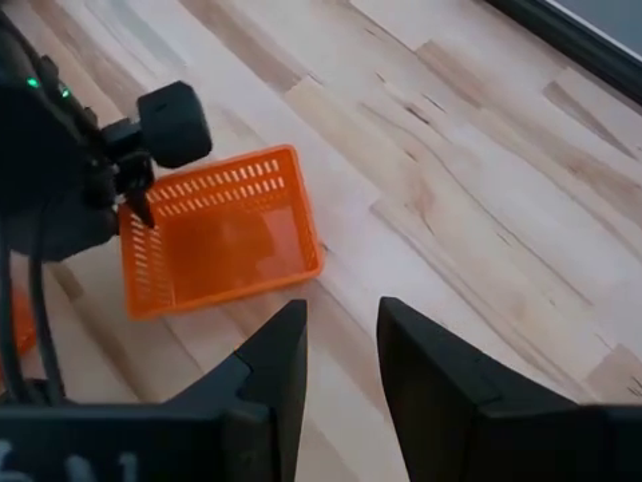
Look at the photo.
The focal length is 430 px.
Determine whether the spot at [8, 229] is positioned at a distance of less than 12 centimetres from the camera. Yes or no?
No.
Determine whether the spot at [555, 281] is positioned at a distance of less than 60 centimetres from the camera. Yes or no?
Yes.
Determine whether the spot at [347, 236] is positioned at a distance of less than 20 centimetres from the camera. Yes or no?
No.
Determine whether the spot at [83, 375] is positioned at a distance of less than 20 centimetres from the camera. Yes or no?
No.
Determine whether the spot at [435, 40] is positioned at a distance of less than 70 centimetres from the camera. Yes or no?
Yes.
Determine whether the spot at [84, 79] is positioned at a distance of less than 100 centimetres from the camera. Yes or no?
Yes.
